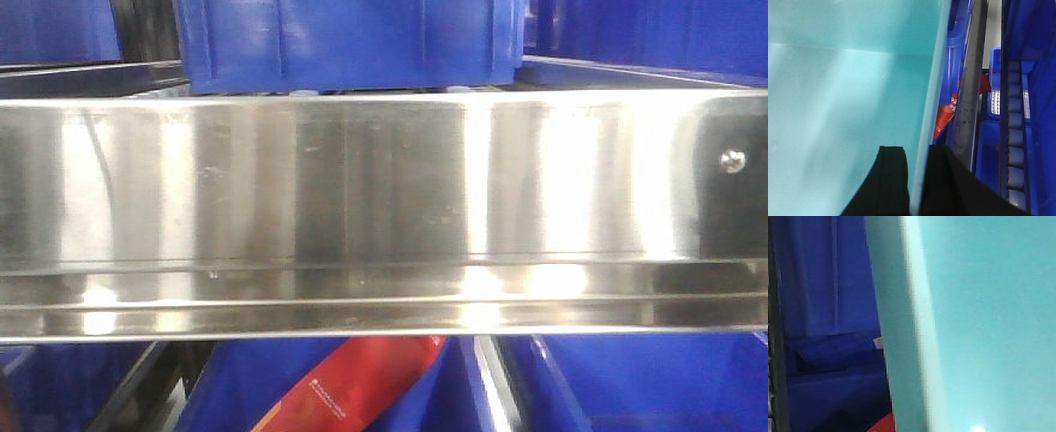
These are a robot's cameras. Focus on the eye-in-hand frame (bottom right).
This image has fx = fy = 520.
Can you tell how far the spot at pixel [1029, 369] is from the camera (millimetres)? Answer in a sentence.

The depth of the spot at pixel [1029, 369] is 214 millimetres.

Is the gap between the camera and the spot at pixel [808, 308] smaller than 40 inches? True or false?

true

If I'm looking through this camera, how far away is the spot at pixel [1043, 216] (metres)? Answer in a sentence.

The camera is separated from the spot at pixel [1043, 216] by 0.236 metres.

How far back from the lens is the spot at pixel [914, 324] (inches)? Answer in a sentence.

Along the camera's viewing axis, the spot at pixel [914, 324] is 4.7 inches out.

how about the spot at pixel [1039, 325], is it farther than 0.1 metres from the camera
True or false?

true

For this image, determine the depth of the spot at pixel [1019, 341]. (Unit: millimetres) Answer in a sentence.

The distance between the lens and the spot at pixel [1019, 341] is 217 millimetres.

